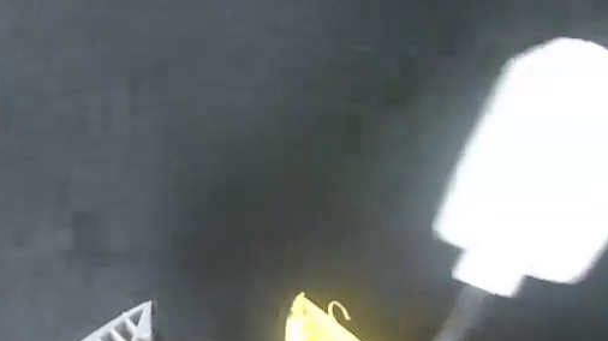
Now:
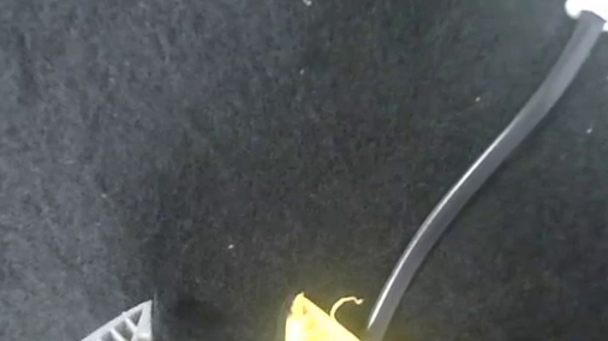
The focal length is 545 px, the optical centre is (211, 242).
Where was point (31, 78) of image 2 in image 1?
[141, 98]
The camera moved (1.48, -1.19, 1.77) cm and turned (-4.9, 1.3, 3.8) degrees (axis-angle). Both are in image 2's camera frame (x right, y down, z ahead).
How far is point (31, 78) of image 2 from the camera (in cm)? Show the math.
Match in image 1: (141, 98)
Lens distortion: small
Corrected for the turn = (141, 98) rotated by (4.9, -1.3, -3.8) degrees = (115, 52)
Shift in x = 115 - 31 = 84 px
Pixels from centre = 115 - 211 = -96 px
Depth = (focal length × move right - pixels from centre × move ahead) / shift = (545 × 1.48 - (-96) × 1.77) / 84 = (806.6 - (-169.92)) / 84 = 976.52 / 84 = 11.6 cm
